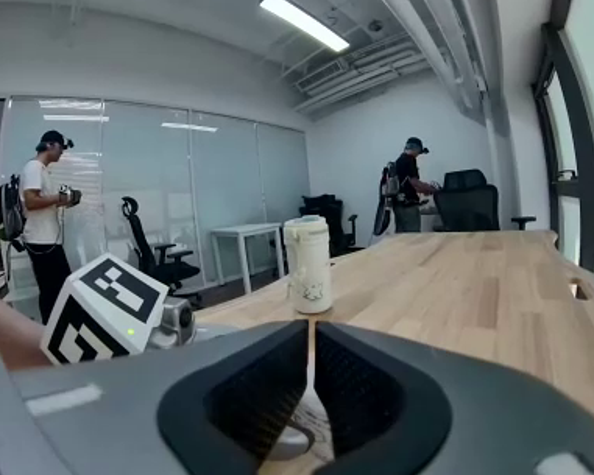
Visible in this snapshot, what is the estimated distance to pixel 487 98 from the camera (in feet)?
6.104

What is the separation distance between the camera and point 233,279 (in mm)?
3282

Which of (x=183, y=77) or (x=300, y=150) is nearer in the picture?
(x=183, y=77)

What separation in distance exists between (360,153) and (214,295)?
303.7cm

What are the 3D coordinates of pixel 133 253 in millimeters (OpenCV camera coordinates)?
(-1891, 219, 2469)

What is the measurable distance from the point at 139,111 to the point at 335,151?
10.089ft

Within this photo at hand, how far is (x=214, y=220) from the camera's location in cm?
312.2

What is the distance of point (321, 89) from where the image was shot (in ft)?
11.167

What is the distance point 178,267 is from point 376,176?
118.22 inches

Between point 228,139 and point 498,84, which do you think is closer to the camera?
point 498,84

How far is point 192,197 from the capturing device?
2895mm

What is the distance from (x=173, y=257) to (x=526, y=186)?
3.159 meters

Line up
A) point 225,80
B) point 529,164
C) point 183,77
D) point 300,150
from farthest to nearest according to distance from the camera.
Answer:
point 300,150 > point 225,80 > point 183,77 > point 529,164

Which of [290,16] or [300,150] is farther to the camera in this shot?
[300,150]

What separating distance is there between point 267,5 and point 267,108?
6.682ft

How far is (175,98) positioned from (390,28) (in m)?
3.014

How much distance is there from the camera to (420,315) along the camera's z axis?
379 mm

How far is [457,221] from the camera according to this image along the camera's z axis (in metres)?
1.586

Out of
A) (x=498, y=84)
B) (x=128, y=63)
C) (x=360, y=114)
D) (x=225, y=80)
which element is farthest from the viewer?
(x=360, y=114)

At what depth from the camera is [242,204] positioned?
340.8 centimetres

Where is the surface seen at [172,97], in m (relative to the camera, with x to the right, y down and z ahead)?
(-1.632, -1.740, 2.512)

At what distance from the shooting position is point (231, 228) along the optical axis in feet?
9.988

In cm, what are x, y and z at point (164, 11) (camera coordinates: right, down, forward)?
(-167.5, -263.5, 187.6)
